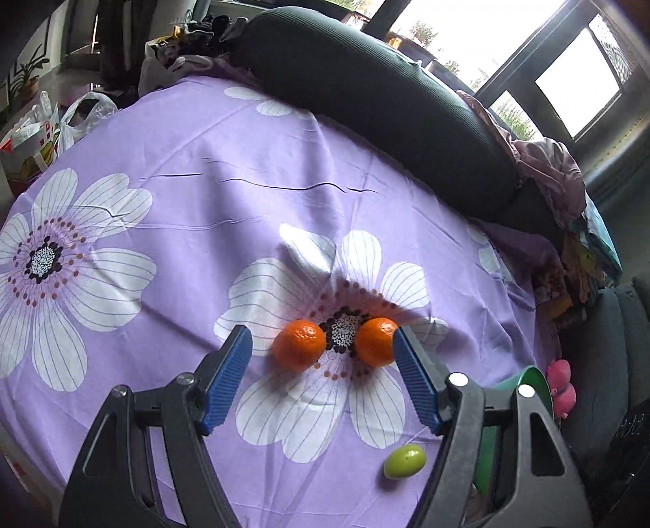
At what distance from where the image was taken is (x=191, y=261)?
19.3 centimetres

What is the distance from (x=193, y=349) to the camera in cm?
14.8

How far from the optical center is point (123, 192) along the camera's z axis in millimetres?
185

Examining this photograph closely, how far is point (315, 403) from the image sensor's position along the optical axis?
0.187 m

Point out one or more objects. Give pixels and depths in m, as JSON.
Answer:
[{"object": "small green fruit", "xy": [405, 461], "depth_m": 0.162}, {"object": "long dark cushion", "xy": [378, 105], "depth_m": 0.417}]

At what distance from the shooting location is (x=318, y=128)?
0.367m

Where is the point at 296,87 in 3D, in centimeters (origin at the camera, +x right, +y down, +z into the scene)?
(-6.0, -36.1, 40.9)

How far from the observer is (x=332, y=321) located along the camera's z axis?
227mm

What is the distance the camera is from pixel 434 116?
412mm

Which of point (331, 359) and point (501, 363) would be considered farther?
point (501, 363)

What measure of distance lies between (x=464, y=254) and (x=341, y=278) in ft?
0.998

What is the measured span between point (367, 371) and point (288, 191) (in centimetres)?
21.9

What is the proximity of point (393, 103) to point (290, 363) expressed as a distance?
0.490m

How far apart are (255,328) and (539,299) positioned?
2.365 feet

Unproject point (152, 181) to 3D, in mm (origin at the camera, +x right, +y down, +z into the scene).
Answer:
(-185, -90, 206)

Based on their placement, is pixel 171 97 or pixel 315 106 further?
pixel 315 106

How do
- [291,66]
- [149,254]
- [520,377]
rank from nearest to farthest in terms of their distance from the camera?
[149,254], [520,377], [291,66]

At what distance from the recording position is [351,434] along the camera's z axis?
0.606ft
